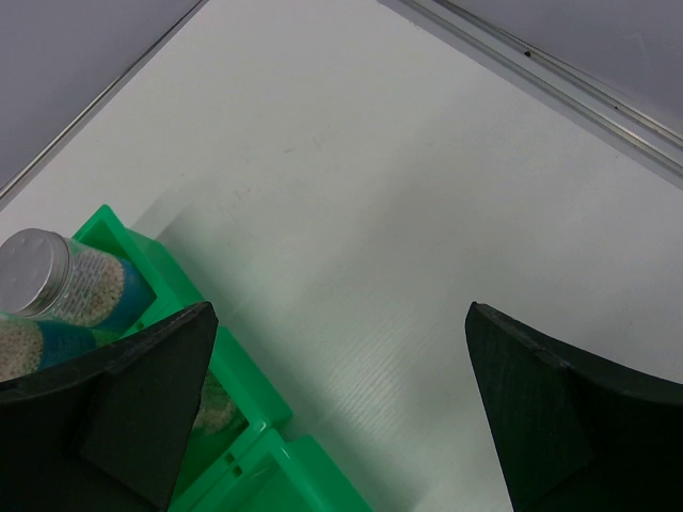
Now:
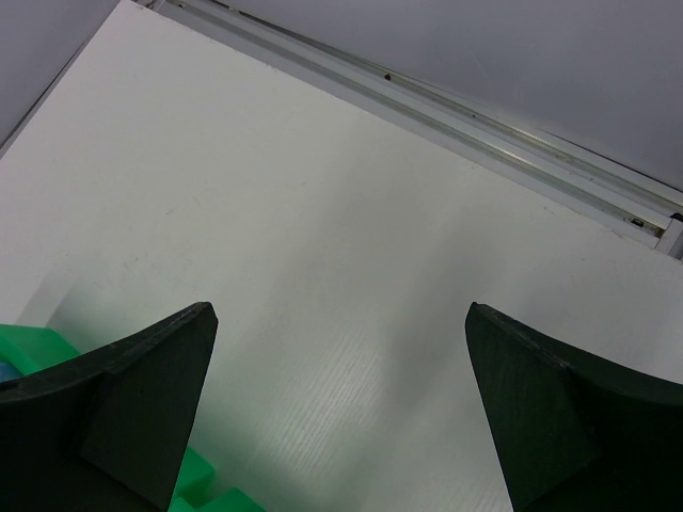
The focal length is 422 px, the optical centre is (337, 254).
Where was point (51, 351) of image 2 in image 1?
[163, 260]
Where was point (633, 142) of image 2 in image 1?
out of view
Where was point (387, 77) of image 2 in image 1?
[527, 54]
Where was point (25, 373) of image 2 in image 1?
[145, 272]
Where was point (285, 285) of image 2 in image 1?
[394, 241]
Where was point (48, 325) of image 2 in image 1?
[158, 239]
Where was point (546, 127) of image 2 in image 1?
out of view
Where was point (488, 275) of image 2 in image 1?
[612, 269]
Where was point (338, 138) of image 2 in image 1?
[473, 105]
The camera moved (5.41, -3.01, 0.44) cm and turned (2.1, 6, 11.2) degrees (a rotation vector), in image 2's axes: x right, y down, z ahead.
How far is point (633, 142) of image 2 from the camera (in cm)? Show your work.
Match in image 1: out of view, so can't triangulate
Depth by eye ≈ 34.2 cm
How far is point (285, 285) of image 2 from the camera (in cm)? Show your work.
Match in image 1: (394, 241)
Lens distortion: small
Corrected for the turn = (394, 241) rotated by (-2.1, -6, -11.2) degrees = (348, 250)
Parallax in x = 348 - 285 = 63 px
Pixels from centre = 348 - 337 = 11 px
Depth = (focal length · move right - pixels from centre · move ahead) / parallax = (422 · 5.41 - 11 · 0.44) / 63 = (2283.02 - 4.84) / 63 = 2278.18 / 63 = 36.2 cm
